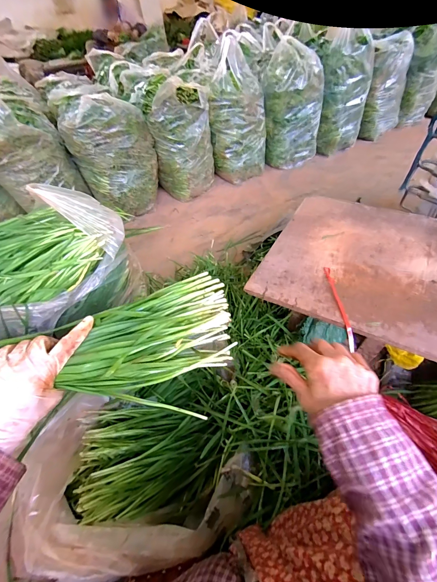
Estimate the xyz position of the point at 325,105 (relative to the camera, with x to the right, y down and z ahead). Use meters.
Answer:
(0.596, -1.032, 1.518)

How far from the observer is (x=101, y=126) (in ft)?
3.67

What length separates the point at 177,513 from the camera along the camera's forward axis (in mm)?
561

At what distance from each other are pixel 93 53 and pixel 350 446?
225.3 cm

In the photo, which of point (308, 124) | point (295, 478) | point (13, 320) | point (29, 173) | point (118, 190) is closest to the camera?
point (13, 320)

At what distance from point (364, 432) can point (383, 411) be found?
39mm

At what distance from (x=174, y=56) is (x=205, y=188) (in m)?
0.96

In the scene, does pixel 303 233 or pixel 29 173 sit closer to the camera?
pixel 303 233

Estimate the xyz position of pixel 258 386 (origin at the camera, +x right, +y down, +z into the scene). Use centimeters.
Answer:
(9.1, 21.6, 61.8)

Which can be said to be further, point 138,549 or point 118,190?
point 118,190

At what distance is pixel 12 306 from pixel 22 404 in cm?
24.8

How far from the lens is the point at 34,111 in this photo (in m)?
1.23

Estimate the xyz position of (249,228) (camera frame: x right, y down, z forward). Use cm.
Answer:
(14.7, -29.6, 130.4)

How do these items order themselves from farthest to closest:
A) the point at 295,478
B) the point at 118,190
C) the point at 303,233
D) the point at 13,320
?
the point at 118,190 → the point at 303,233 → the point at 295,478 → the point at 13,320

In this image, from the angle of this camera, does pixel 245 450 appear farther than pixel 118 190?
No

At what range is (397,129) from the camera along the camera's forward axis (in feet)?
6.10

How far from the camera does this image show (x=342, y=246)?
631 millimetres

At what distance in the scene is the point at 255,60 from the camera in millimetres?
1413

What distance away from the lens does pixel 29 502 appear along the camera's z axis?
49.9 cm

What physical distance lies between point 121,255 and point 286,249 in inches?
14.52

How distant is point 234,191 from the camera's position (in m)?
1.53

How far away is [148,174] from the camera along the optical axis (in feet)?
4.35

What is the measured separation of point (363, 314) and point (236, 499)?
1.358 feet
